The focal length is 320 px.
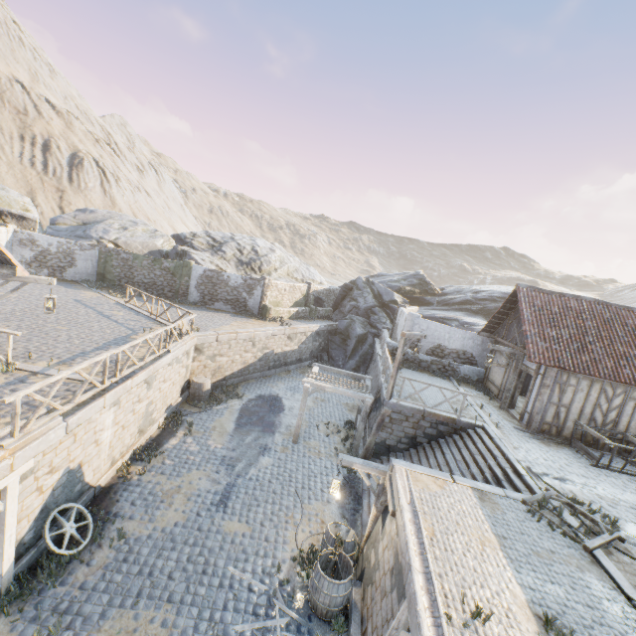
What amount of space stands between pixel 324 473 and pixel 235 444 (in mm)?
4008

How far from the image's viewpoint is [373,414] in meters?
15.8

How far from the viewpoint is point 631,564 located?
22.8 ft

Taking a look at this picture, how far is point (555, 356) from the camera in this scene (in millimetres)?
12914

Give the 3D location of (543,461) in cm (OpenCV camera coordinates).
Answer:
(774, 494, 1093)

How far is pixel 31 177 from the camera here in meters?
40.2

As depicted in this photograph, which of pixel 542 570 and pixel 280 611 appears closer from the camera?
pixel 542 570

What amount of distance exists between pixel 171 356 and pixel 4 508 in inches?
294

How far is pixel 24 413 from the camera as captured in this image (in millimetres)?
7664

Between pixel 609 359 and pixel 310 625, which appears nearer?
pixel 310 625

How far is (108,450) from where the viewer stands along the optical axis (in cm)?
1016

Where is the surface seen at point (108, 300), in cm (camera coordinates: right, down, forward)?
(-1335, -111, 2030)

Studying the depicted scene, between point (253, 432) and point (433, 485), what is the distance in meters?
9.00

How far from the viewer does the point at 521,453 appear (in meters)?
11.2

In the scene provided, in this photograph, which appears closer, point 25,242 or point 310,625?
point 310,625

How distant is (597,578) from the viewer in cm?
641

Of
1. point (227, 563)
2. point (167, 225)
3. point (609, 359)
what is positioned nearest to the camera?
point (227, 563)

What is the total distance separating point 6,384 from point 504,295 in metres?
35.7

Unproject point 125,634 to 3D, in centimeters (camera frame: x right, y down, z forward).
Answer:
(-398, 656, 659)

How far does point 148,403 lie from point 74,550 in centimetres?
521

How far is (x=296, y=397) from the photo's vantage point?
19.9 metres

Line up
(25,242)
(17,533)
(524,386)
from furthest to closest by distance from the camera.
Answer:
(25,242) > (524,386) > (17,533)

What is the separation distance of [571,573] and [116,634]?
30.7ft
